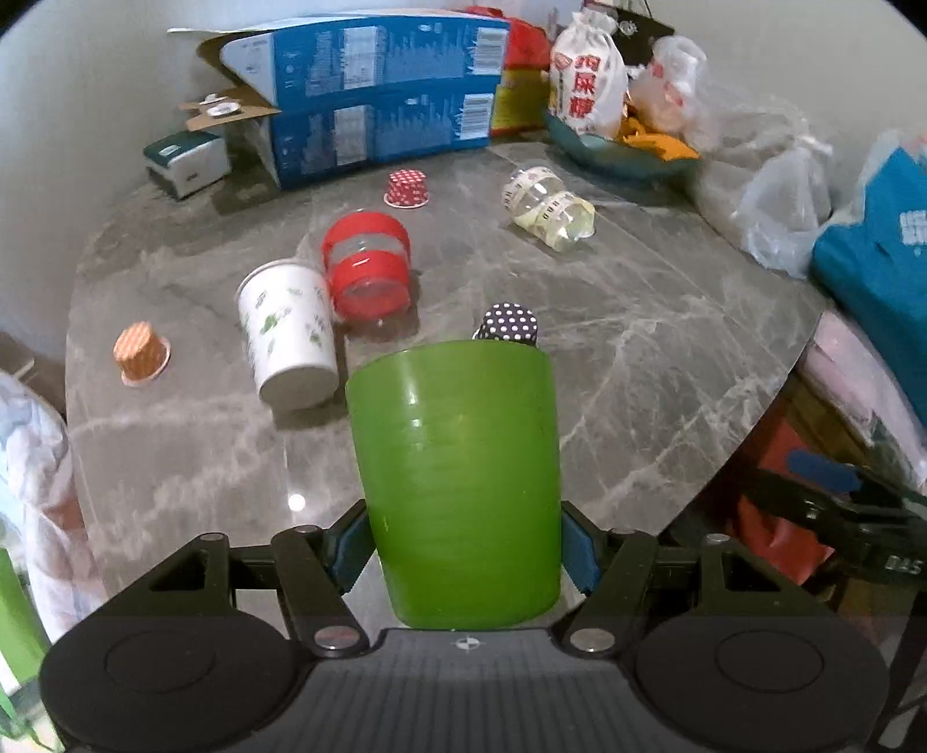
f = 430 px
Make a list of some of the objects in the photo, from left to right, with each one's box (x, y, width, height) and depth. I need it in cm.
1. orange paper baking cup: [113, 321, 57, 64]; 25.5 cm
2. small green white box: [143, 131, 88, 68]; 38.9 cm
3. blue cardboard box: [188, 10, 320, 178]; 35.3 cm
4. white paper cup: [236, 259, 104, 151]; 23.9 cm
5. red polka dot cup: [384, 169, 45, 40]; 40.0 cm
6. black polka dot cup: [473, 302, 65, 44]; 29.0 cm
7. clear plastic bottle: [502, 167, 93, 84]; 35.9 cm
8. teal plate: [545, 113, 155, 69]; 45.6 cm
9. white plastic bag: [550, 8, 78, 131]; 39.9 cm
10. white plastic bag: [629, 36, 78, 102]; 40.5 cm
11. white plastic bag: [689, 93, 144, 185]; 42.0 cm

